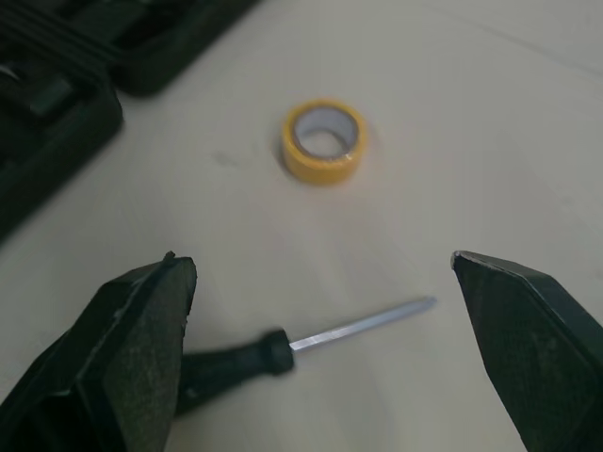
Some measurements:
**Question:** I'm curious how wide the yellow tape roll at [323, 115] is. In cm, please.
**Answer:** To grasp the yellow tape roll at [323, 115], the gripper must open about 4.4 cm.

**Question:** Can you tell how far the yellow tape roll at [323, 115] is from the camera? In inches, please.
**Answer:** The yellow tape roll at [323, 115] appears at a camera distance of 8.1 in.

